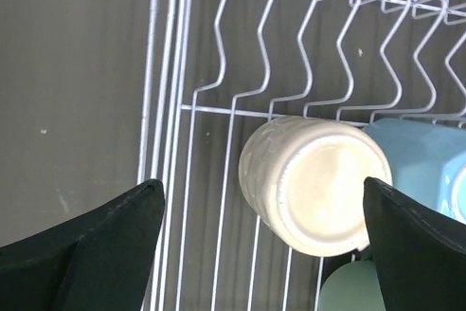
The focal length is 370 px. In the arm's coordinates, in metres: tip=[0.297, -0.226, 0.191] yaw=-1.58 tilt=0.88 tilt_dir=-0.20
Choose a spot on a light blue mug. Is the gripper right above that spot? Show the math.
Light blue mug: at (449, 168)
Going straight down, the gripper lands at: (220, 161)
Error right in the picture ≈ 0.118 m
Error up in the picture ≈ 0.002 m
Picture right, in the arm's axes = (cos(yaw), sin(yaw)) = (cos(-1.58), sin(-1.58)) = (-0.009, -1.000)
Picture up, in the arm's axes = (-sin(yaw), cos(yaw)) = (1.000, -0.009)
Move = error right × picture right + error up × picture up = 0.118 × (-0.009, -1.000) + 0.002 × (1.000, -0.009) = (0.001, -0.118) m
Target = tip + move = (0.297, -0.226) + (0.001, -0.118) = (0.298, -0.344) m
Distance to move = √(0.001² + (-0.118)²) = 0.118 m
Lined up (within 0.02 m)? 0.118 ≥ 0.02, so no
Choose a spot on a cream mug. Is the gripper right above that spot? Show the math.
Cream mug: at (304, 168)
Going straight down, the gripper lands at: (220, 161)
Error right in the picture ≈ 0.039 m
Error up in the picture ≈ 0.001 m
Picture right, in the arm's axes = (cos(yaw), sin(yaw)) = (cos(-1.58), sin(-1.58)) = (-0.009, -1.000)
Picture up, in the arm's axes = (-sin(yaw), cos(yaw)) = (1.000, -0.009)
Move = error right × picture right + error up × picture up = 0.039 × (-0.009, -1.000) + 0.001 × (1.000, -0.009) = (0.001, -0.039) m
Target = tip + move = (0.297, -0.226) + (0.001, -0.039) = (0.298, -0.265) m
Distance to move = √(0.001² + (-0.039)²) = 0.039 m
Lined up (within 0.02 m)? 0.039 ≥ 0.02, so no
